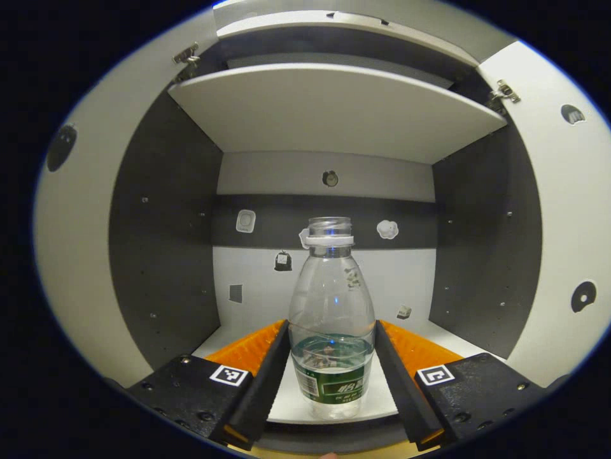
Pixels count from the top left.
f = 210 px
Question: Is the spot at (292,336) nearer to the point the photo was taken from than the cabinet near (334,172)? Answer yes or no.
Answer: Yes

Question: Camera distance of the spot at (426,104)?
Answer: 19.1 centimeters

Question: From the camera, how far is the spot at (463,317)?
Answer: 26.5 centimeters

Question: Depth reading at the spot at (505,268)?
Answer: 18.6 centimeters

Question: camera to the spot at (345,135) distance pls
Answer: 32.4 centimeters

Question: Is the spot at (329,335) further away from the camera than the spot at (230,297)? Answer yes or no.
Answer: No

